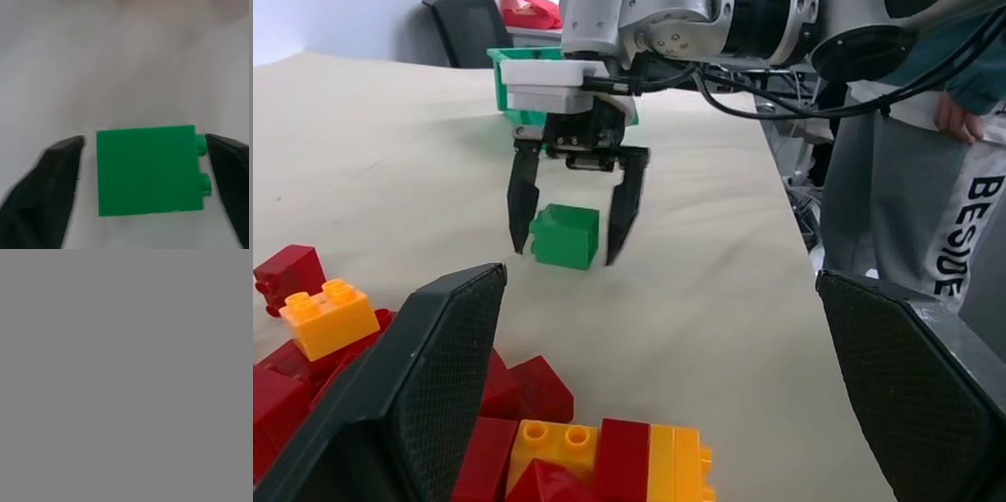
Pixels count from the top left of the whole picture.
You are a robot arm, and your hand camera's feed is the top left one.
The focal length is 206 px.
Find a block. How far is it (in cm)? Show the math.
Pixel: (149, 170)
Opposite edges: (97, 174), (199, 167)
Size in the image = √((199 - 97)² + (174 - 167)²) = 102 px
True size ≈ 3.9 cm
Depth = focal length · true size / size in the image = 206 · 3.9 / 102 = 7.9 cm
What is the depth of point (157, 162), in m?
0.079
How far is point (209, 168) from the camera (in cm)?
9.1
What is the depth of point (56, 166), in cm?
7.2
